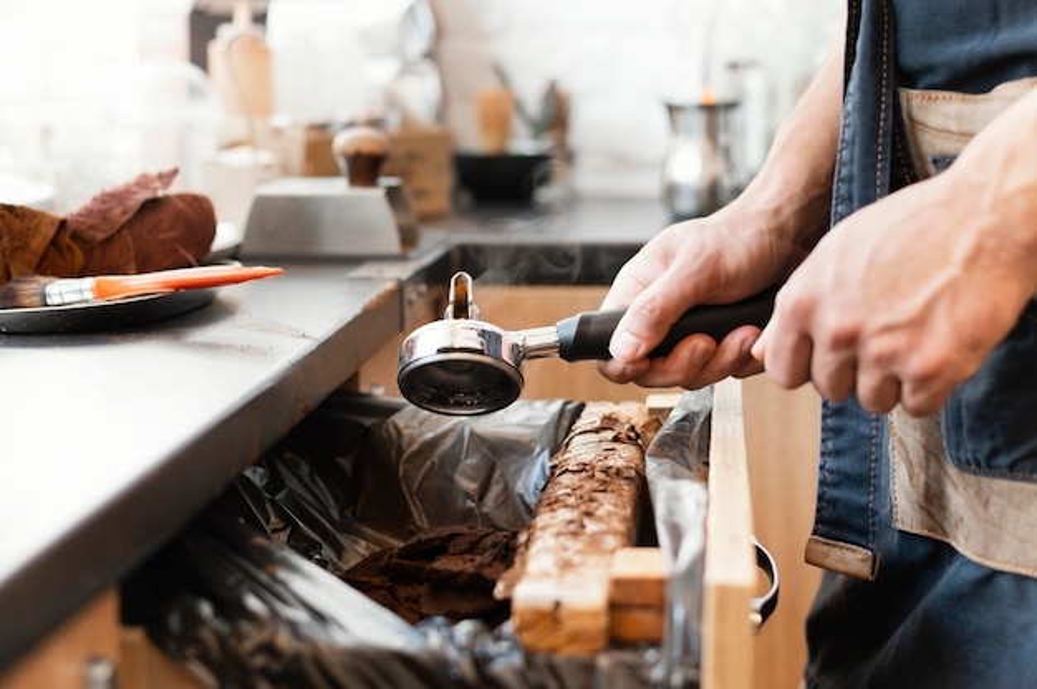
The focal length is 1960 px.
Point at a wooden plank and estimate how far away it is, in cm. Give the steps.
Location: (580, 532)
Endpoints: (544, 648), (623, 403)
Size in the image = sqrt((623 - 544)^2 + (648 - 403)^2) = 257 px
Physical size: about 15.9 cm
Depth = focal length * physical size / size in the image = 1960 * 15.9 / 257 = 121.3 cm
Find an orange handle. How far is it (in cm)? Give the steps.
Location: (178, 280)
Endpoints: (95, 289), (282, 269)
Size in the image = sqrt((282 - 95)^2 + (289 - 269)^2) = 188 px
Physical size: about 14.0 cm
Depth = focal length * physical size / size in the image = 1960 * 14.0 / 188 = 146.0 cm
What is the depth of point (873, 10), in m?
1.358
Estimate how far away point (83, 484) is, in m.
1.080
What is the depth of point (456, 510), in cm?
148.5
